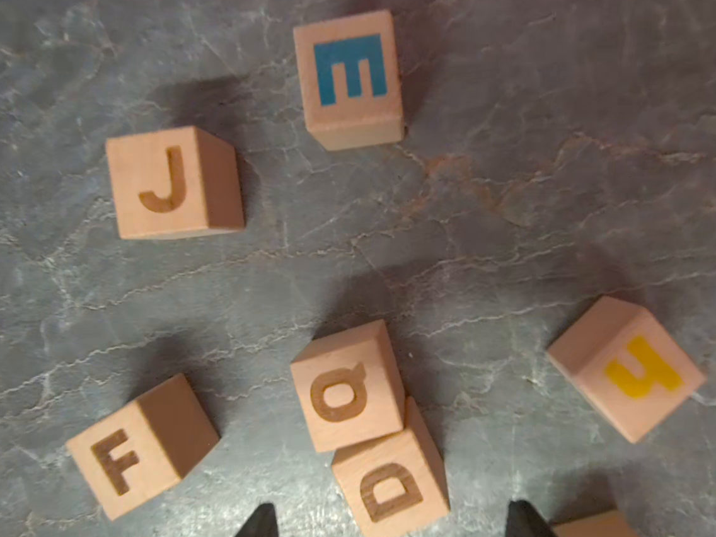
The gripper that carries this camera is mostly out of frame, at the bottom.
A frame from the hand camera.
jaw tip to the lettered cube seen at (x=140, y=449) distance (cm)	9.3
